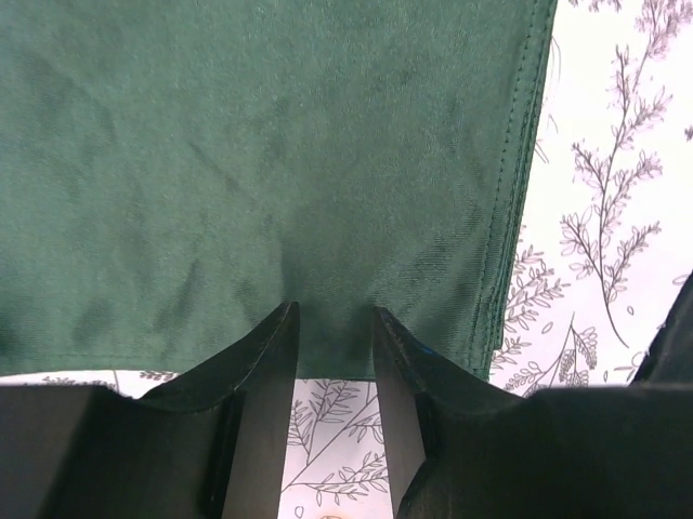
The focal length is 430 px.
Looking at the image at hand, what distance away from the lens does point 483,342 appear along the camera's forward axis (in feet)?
0.542

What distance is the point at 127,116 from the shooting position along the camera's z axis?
141 millimetres

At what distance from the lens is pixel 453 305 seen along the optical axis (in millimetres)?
161

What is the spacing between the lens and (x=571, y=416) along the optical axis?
0.032 metres

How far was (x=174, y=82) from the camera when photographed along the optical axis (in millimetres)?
138

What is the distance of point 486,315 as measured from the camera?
6.39 inches

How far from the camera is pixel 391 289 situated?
0.159 metres

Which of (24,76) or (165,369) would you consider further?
(165,369)

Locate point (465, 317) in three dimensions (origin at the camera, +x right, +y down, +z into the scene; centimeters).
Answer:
(4.9, 2.1, 16.3)

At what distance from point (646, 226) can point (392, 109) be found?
0.106m

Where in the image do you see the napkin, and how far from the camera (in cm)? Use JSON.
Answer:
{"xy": [271, 162], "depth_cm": 14.6}

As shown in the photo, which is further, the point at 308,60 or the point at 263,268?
the point at 263,268

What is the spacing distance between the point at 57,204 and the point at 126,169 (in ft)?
0.094

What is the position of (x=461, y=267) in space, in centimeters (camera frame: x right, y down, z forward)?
(4.6, 0.2, 15.8)

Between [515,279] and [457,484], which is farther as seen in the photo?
[515,279]

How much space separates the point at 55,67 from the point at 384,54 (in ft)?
0.350

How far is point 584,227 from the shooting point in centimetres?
15.7

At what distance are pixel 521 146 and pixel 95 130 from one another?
0.476 feet
